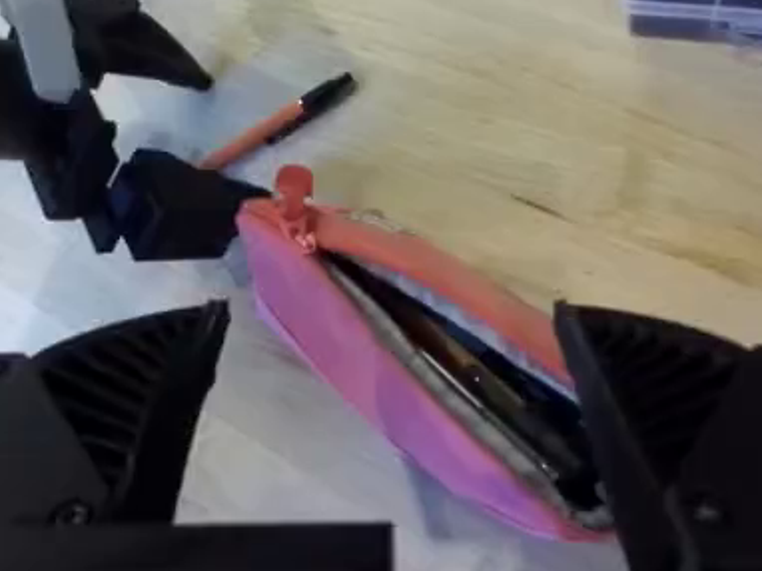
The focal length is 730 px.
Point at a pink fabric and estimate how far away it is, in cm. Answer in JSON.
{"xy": [310, 312], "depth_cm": 34.4}
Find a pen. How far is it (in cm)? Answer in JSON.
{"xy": [332, 90], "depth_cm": 43.7}
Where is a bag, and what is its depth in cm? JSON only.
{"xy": [368, 296], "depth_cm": 32.1}
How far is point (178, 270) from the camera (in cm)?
44.9
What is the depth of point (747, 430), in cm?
12.1
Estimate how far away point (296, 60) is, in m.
0.459
